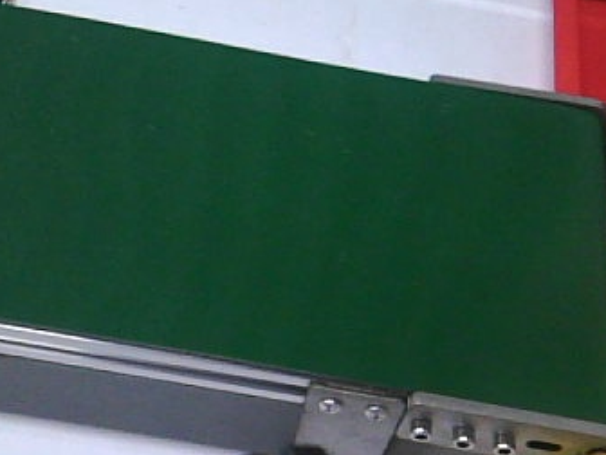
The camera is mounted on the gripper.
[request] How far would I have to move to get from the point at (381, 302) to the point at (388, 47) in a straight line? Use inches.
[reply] 8.8in
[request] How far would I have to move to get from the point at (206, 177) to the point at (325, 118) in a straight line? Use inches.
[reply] 2.3in
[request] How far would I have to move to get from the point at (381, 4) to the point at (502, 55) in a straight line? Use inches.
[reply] 2.9in
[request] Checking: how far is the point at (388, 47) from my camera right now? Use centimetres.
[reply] 49.7cm
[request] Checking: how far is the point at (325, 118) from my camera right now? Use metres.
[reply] 0.362m
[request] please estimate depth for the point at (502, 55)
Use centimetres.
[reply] 50.4cm
